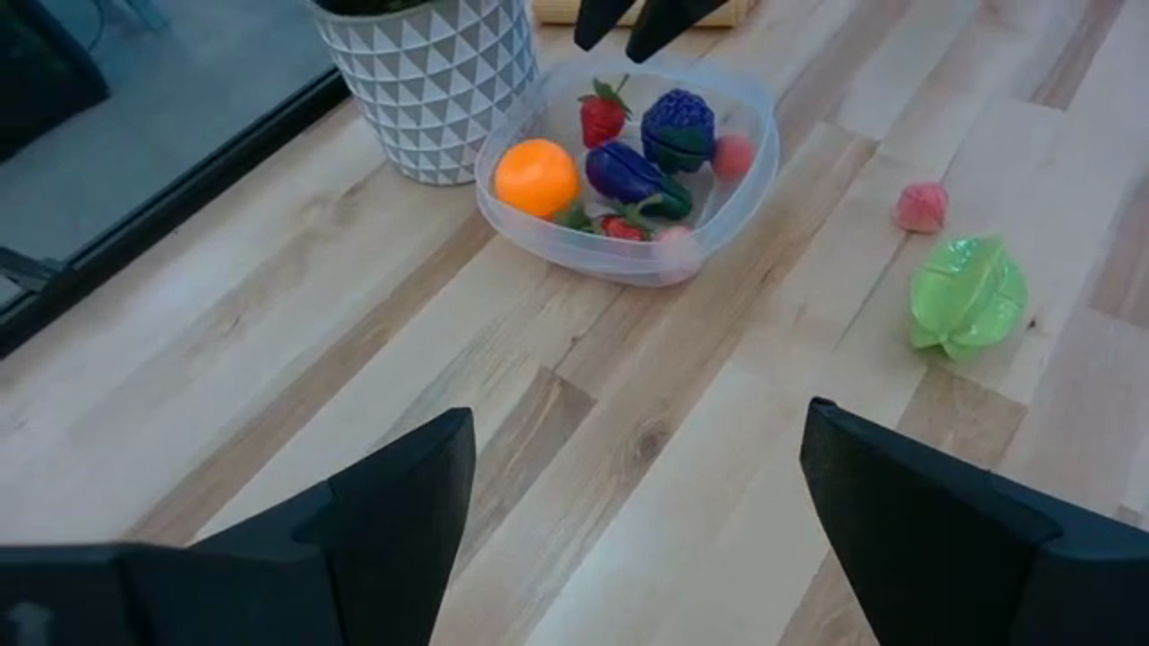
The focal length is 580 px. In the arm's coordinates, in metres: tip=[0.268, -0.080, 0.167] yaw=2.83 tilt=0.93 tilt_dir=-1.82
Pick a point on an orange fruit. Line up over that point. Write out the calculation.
Orange fruit: at (535, 171)
Where the gripper would land: (636, 593)
Gap right in the image ≈ -0.048 m
Gap up in the image ≈ 0.223 m
Image right, in the arm's axes = (cos(yaw), sin(yaw)) = (cos(2.83), sin(2.83)) = (-0.952, 0.307)
Image up, in the arm's axes = (-sin(yaw), cos(yaw)) = (-0.307, -0.952)
Move = gap right × image right + gap up × image up = -0.048 × (-0.952, 0.307) + 0.223 × (-0.307, -0.952) = (-0.023, -0.227) m
Target = tip + move = (0.268, -0.080) + (-0.023, -0.227) = (0.245, -0.307) m
Length of the move = √((-0.023)² + (-0.227)²) = 0.228 m
Lined up to begin with (within 0.02 m)? 0.228 ≥ 0.02, so no
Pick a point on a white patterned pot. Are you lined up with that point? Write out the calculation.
White patterned pot: at (437, 63)
Where the gripper would land: (636, 593)
Gap right in the image ≈ -0.104 m
Gap up in the image ≈ 0.277 m
Image right, in the arm's axes = (cos(yaw), sin(yaw)) = (cos(2.83), sin(2.83)) = (-0.952, 0.307)
Image up, in the arm's axes = (-sin(yaw), cos(yaw)) = (-0.307, -0.952)
Move = gap right × image right + gap up × image up = -0.104 × (-0.952, 0.307) + 0.277 × (-0.307, -0.952) = (0.014, -0.296) m
Target = tip + move = (0.268, -0.080) + (0.014, -0.296) = (0.282, -0.376) m
Length of the move = √(0.014² + (-0.296)²) = 0.296 m
Lined up (within 0.02 m)? 0.296 ≥ 0.02, so no
